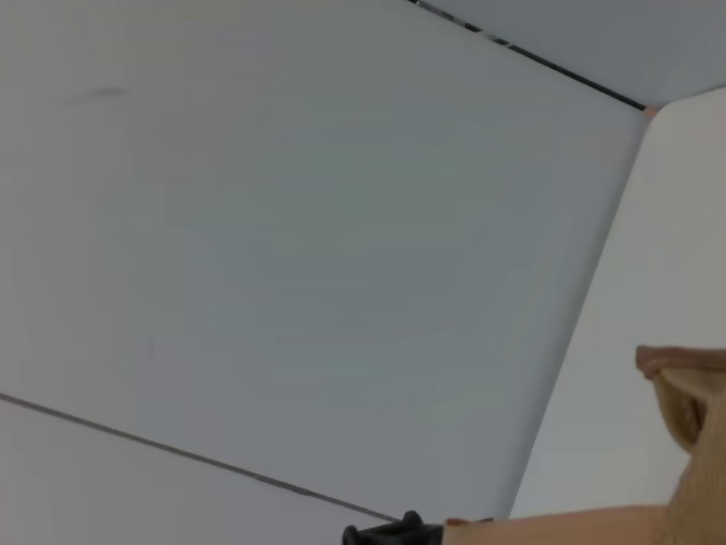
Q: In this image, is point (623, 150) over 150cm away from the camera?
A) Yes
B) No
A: B)
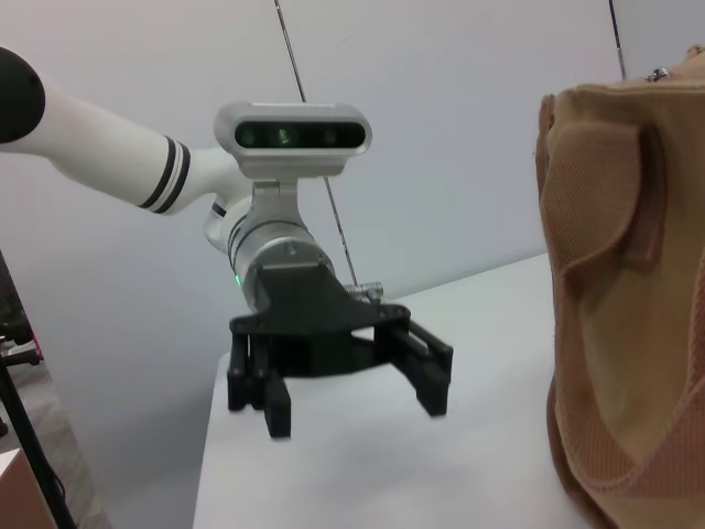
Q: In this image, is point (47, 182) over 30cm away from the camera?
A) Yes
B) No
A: A)
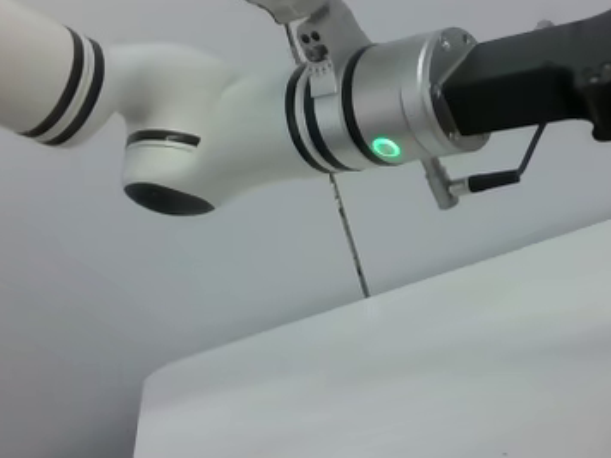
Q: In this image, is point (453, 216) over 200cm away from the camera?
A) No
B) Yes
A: A)
